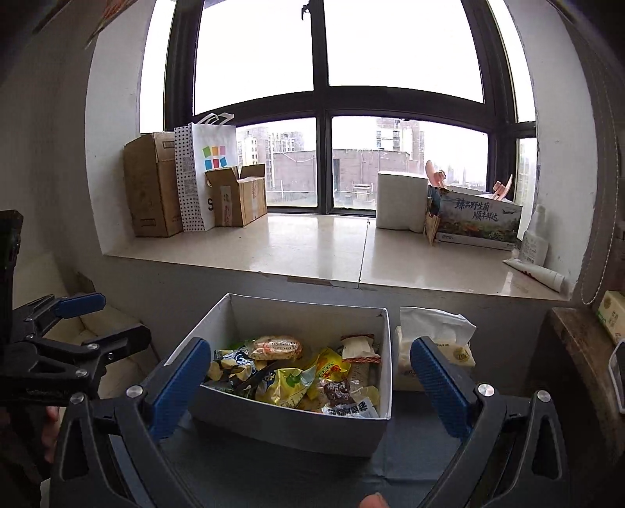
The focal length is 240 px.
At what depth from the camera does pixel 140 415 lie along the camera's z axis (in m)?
0.053

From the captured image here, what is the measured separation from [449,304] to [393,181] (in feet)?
1.424

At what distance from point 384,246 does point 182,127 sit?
0.764 meters

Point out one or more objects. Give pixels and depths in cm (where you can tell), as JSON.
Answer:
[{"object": "tissue pack", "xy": [438, 344]}, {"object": "dark-framed window", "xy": [324, 113]}, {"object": "stone sill", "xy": [313, 250], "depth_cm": 59.2}, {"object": "paper shopping bag", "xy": [200, 170], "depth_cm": 73.3}]

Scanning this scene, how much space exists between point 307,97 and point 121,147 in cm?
77.8

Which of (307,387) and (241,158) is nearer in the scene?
(307,387)

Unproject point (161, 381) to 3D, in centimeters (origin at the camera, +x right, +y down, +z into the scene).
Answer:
(-5.5, 4.2, 7.1)

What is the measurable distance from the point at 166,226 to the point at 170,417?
0.846 meters

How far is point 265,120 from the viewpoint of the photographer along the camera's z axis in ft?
2.809

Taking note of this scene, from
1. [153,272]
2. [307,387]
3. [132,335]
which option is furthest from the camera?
[153,272]

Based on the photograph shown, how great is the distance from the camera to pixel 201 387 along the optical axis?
0.791ft

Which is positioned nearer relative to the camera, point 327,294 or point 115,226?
point 327,294

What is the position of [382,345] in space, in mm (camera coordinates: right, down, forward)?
(121, 121, 365)

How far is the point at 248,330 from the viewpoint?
454 millimetres

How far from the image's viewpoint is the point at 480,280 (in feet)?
1.394

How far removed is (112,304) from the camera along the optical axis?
78.2 centimetres

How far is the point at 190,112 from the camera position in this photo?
0.912 meters

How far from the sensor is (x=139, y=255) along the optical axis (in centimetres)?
61.8
